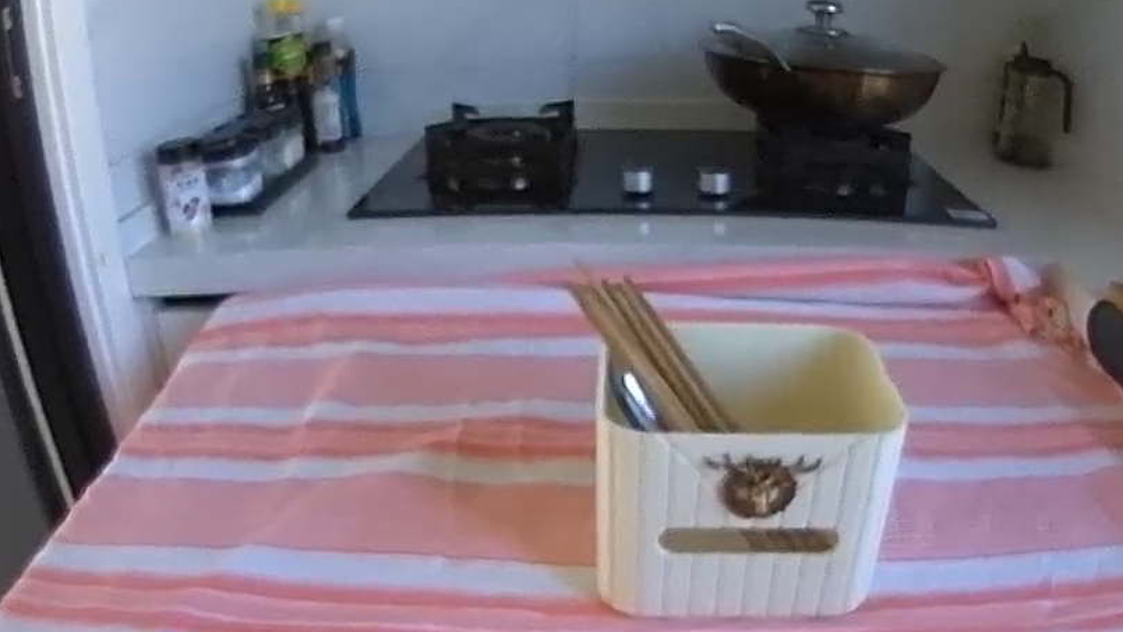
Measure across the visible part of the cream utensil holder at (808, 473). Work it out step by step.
Physical size ~ 15.4 cm
Edges: (597, 470), (896, 470)
Size in pixels = 896 - 597 = 299 px
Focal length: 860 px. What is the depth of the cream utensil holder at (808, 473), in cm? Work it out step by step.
Distance = focal length * physical size / size in pixels = 860 * 15.4 / 299 = 44.3 cm
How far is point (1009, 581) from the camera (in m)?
0.47
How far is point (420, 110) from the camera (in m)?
1.36
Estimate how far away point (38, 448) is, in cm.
96.8
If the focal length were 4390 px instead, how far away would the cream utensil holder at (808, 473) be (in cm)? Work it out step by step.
Distance = focal length * physical size / size in pixels = 4390 * 15.4 / 299 = 226.1 cm
